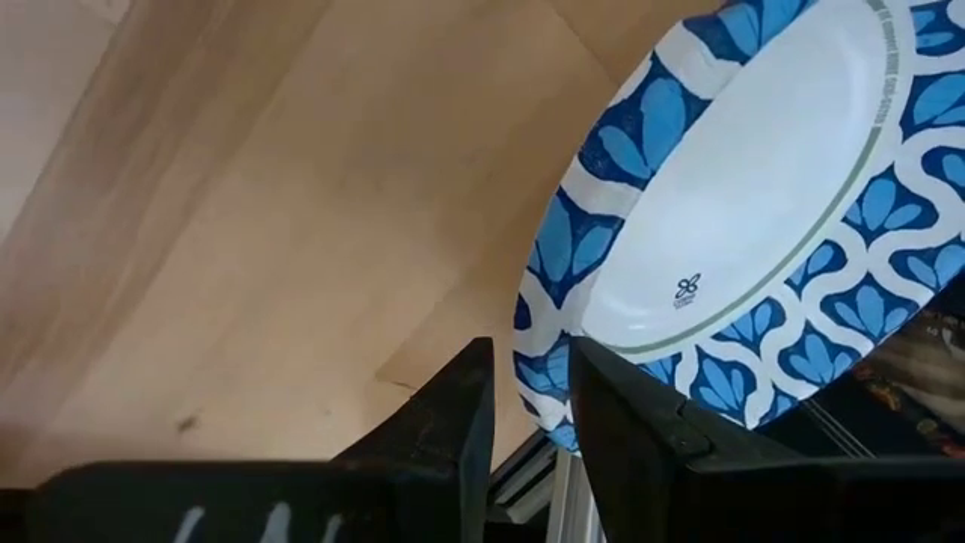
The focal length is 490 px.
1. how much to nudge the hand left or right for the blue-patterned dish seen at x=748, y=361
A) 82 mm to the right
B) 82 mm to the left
A
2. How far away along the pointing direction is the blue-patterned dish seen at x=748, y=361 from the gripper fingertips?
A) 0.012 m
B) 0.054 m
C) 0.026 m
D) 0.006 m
B
